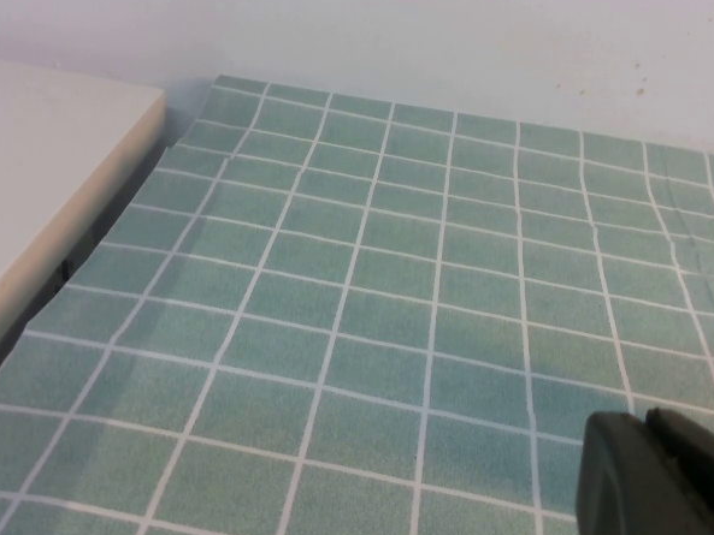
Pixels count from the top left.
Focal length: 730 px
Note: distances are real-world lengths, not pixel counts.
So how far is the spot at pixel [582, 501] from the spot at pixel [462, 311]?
approximately 28.2 centimeters

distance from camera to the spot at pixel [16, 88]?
approximately 53.0 centimeters

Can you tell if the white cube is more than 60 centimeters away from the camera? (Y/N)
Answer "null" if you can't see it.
null

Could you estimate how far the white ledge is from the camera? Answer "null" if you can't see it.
approximately 45.4 centimeters

